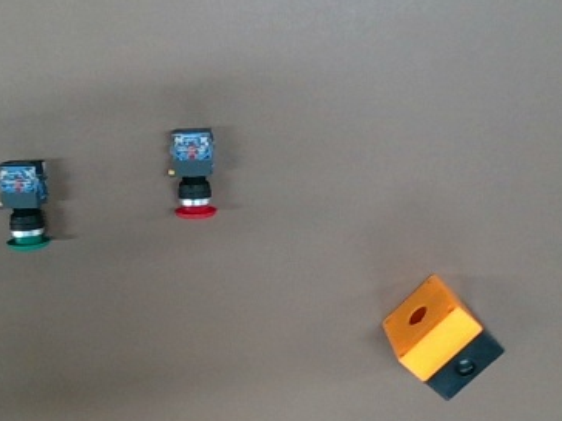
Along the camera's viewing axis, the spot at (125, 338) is 592 mm out.
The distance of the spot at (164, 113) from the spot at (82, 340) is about 244 mm.
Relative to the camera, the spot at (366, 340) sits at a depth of 606 mm.
